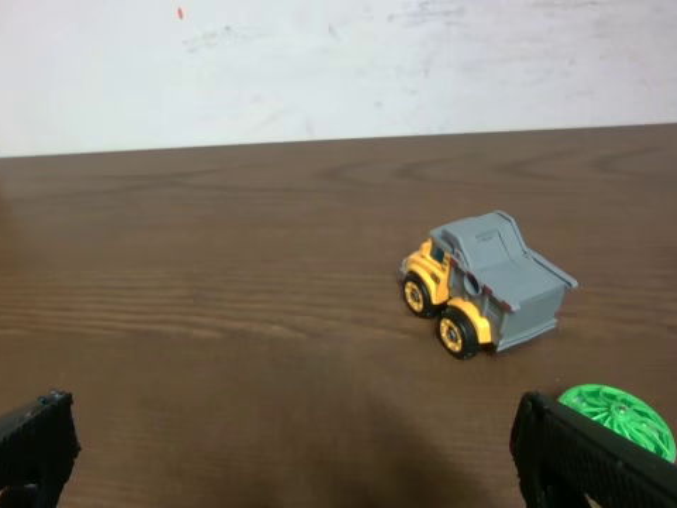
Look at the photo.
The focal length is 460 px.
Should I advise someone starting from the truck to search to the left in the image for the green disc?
no
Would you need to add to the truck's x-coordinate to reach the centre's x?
no
